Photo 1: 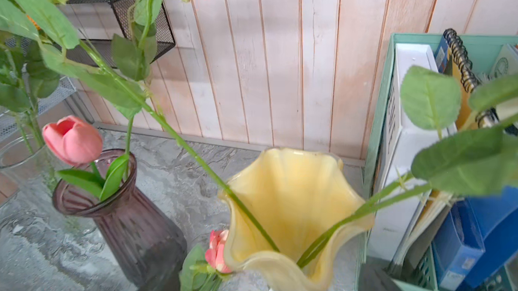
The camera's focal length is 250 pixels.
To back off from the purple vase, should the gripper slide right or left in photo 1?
right

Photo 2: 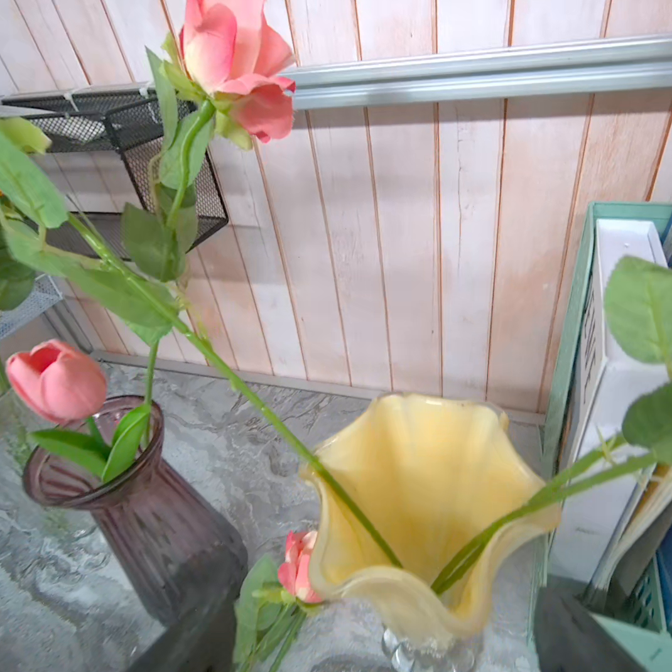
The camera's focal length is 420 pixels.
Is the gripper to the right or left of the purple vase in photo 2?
right

